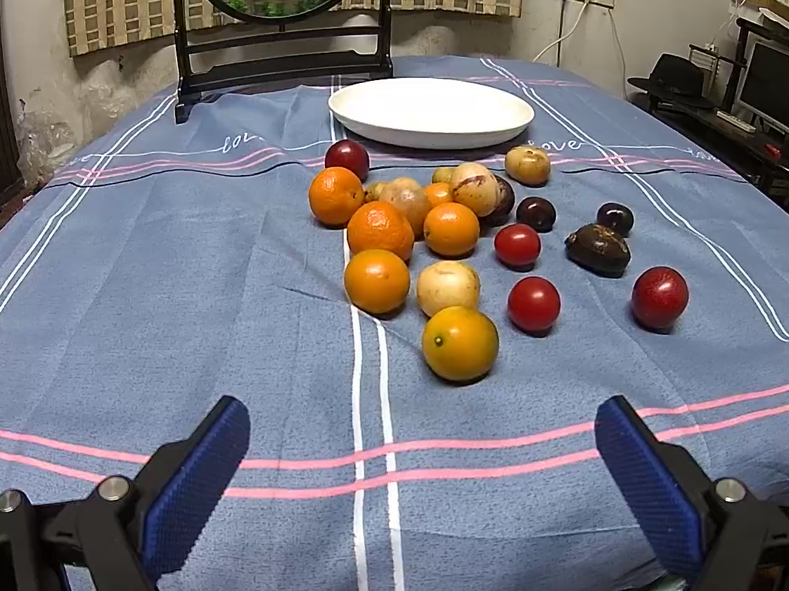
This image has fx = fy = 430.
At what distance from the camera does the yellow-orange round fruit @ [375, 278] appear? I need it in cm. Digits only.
24.0
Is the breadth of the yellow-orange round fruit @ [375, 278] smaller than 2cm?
no
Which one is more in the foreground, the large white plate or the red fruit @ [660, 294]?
red fruit
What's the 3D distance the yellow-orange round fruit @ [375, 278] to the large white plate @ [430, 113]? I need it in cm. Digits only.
38.4
